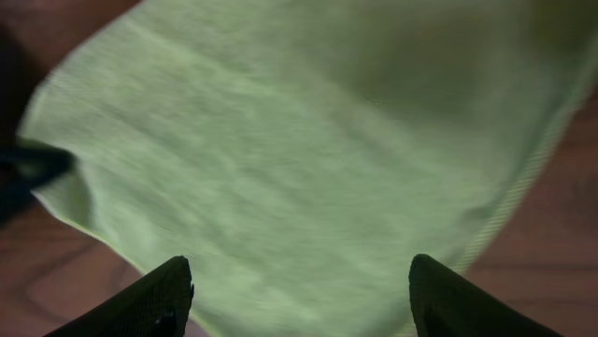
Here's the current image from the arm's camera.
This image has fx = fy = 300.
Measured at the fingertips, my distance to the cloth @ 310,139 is 11 centimetres.
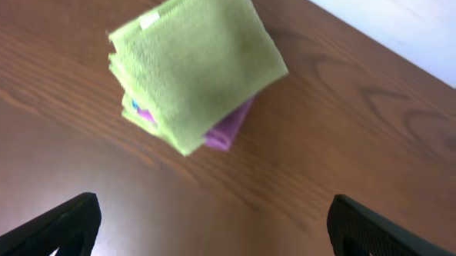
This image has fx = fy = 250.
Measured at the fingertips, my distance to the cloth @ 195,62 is 16 centimetres.
